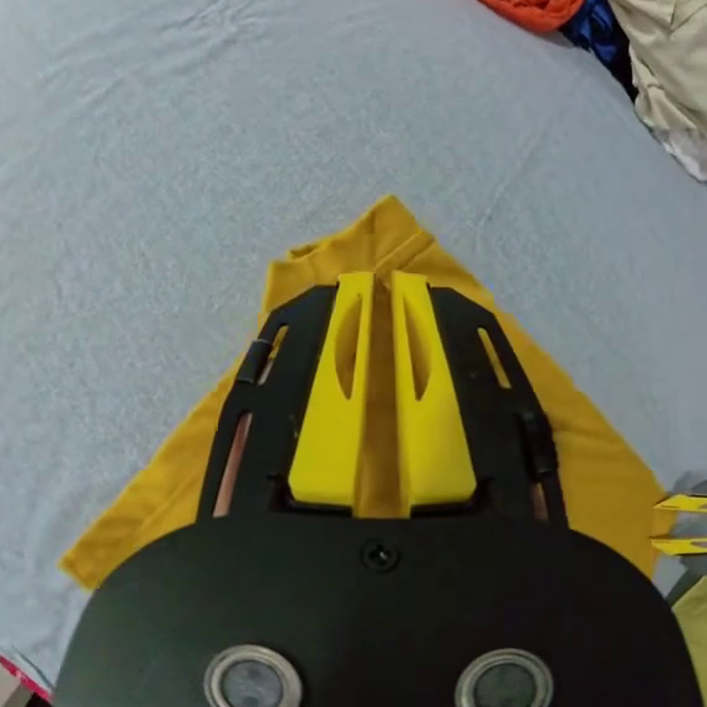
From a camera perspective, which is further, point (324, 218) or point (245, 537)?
point (324, 218)

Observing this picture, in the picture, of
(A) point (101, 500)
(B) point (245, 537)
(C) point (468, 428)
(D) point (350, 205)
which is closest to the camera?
(B) point (245, 537)

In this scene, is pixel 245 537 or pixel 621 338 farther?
pixel 621 338

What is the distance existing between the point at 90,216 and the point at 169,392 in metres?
0.12

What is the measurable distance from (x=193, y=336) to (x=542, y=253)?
0.26 metres

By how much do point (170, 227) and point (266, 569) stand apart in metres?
0.19

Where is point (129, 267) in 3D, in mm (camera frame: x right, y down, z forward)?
(-130, -44, 175)

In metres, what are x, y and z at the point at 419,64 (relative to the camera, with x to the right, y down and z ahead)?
(0.057, -0.260, 0.241)

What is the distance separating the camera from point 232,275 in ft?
0.62

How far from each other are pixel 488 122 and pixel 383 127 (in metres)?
0.11

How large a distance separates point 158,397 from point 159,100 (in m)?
0.20

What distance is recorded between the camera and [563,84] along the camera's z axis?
29.8 centimetres

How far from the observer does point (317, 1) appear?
22.2 cm

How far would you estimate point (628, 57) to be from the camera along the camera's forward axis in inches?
11.56

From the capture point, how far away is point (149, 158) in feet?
0.59

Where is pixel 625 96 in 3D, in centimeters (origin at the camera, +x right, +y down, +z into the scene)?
(43.8, -39.2, 34.4)

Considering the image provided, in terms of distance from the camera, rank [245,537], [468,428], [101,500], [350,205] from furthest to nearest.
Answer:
[350,205]
[101,500]
[468,428]
[245,537]

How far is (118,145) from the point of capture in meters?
0.17

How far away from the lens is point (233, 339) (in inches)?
7.32

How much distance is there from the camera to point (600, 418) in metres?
0.24

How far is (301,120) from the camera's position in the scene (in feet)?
0.68

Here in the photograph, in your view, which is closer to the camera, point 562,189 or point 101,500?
point 101,500

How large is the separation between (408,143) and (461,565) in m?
0.26
